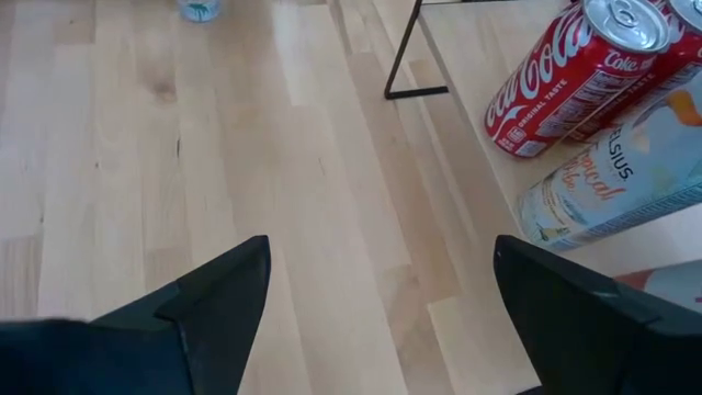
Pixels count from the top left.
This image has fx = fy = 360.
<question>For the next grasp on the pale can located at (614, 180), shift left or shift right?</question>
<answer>right</answer>
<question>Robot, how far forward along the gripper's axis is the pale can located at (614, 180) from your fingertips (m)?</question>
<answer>roughly 0.096 m</answer>
